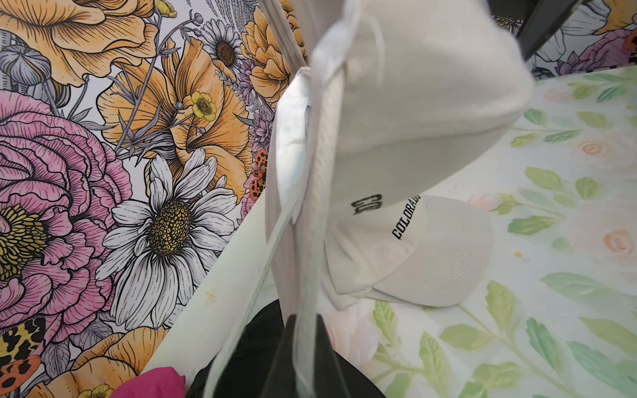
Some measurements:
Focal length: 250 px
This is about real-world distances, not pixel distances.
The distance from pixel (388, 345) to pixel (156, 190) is forty-seven centimetres.
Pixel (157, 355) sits forty-eight centimetres from the camera.
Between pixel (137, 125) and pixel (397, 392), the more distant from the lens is pixel (137, 125).
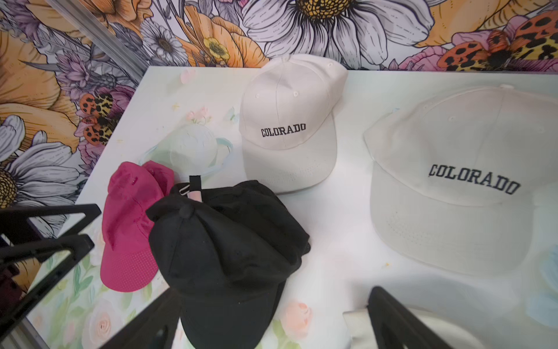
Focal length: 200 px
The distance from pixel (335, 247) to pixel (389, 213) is nine centimetres.
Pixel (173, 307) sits nine centimetres from the camera.
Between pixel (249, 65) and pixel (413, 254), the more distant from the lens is pixel (249, 65).
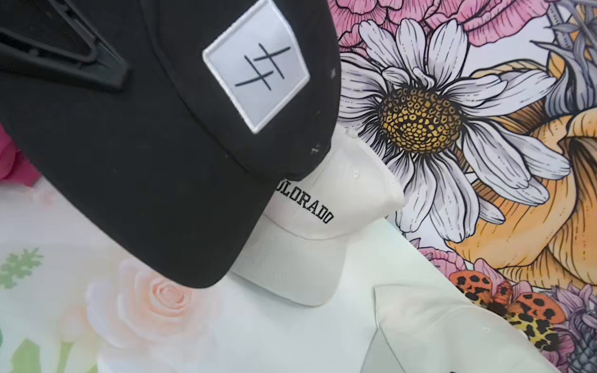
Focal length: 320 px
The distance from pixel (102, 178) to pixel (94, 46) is five centimetres.
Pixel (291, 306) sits thirty-one centimetres from the camera.
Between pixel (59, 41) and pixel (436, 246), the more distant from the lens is pixel (436, 246).
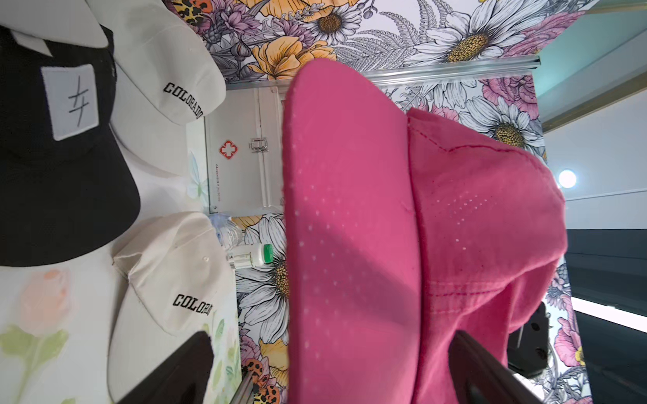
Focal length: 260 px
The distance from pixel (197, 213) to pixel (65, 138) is eighteen centimetres.
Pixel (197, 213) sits thirty-eight centimetres from the camera.
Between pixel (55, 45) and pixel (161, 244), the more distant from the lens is pixel (161, 244).
